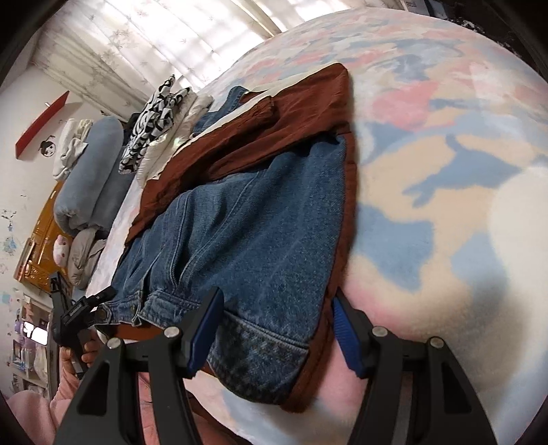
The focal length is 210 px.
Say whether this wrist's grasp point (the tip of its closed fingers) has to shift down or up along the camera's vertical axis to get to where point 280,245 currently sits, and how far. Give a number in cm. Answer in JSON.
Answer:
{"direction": "up", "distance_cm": 3.0}

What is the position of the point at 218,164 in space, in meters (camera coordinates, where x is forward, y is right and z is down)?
(0.275, -0.079, -0.099)

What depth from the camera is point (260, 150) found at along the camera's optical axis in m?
0.24

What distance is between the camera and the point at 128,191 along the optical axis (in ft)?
2.84

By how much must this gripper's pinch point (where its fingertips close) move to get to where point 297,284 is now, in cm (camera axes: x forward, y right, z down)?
(-1.6, 1.1, -0.9)

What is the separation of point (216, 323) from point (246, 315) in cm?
1.9

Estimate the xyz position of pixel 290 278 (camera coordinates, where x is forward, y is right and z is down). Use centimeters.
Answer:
(11.7, 0.9, 2.4)

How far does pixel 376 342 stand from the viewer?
0.07 meters

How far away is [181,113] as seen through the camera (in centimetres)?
52.5

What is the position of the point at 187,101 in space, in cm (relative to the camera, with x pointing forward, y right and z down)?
(54.2, -28.6, -44.0)

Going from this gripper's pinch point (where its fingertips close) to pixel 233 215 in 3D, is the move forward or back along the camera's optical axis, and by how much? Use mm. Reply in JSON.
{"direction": "forward", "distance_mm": 70}

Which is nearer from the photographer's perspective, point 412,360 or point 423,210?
point 412,360

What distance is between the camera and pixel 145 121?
1.498 ft

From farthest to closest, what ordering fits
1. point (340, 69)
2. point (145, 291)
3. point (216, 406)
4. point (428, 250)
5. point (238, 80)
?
1. point (238, 80)
2. point (340, 69)
3. point (145, 291)
4. point (216, 406)
5. point (428, 250)

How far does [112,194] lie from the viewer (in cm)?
83.4

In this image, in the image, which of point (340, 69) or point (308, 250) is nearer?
point (308, 250)

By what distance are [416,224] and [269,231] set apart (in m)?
0.11

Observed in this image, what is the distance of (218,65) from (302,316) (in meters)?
1.62

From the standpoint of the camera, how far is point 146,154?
52.8cm

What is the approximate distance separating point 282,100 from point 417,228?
0.29 m

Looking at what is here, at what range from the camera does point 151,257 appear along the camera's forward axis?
268mm

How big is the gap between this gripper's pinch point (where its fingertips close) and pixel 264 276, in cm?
1.4

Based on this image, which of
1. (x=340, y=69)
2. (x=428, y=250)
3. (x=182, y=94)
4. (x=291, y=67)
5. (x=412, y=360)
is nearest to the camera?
(x=412, y=360)

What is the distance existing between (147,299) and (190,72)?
5.304ft

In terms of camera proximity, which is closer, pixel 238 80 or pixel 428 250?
pixel 428 250

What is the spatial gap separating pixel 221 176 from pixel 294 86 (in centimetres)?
21.1

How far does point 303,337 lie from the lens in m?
0.10
